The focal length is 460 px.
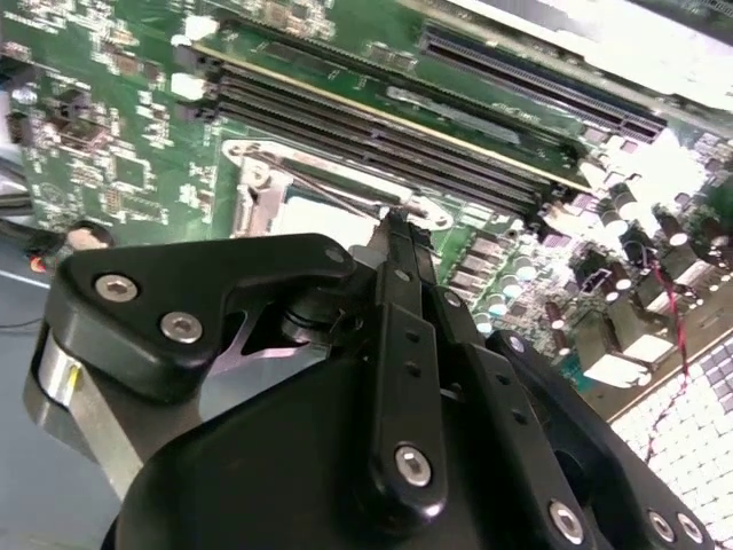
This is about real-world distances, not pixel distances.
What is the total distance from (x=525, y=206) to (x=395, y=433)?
0.145 metres

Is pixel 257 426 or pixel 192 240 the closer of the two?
pixel 257 426

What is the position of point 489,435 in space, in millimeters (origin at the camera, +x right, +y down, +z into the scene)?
(22, 28, 78)

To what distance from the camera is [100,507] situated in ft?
0.626

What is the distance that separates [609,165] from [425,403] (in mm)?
147

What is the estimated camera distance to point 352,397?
7.9 cm

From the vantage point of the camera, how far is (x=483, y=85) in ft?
0.530

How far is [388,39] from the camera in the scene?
0.509ft

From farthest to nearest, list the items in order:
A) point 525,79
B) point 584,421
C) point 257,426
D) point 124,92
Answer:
point 124,92 > point 525,79 > point 584,421 > point 257,426

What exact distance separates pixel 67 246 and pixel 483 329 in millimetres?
225

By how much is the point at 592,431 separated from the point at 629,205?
11.6cm

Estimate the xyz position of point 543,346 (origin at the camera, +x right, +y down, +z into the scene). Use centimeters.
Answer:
(9.8, 4.0, 24.7)

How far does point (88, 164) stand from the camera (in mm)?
205

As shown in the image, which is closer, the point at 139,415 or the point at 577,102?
the point at 139,415

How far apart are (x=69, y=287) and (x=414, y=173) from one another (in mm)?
140

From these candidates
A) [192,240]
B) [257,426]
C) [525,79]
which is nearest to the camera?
[257,426]

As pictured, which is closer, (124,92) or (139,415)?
(139,415)

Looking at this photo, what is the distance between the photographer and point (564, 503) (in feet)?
0.219

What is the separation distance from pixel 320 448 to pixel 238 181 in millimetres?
157

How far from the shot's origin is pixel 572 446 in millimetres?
95

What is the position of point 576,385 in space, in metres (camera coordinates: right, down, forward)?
(0.118, 0.063, 0.252)

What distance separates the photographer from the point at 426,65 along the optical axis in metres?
0.159

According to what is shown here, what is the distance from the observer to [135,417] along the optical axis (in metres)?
0.067
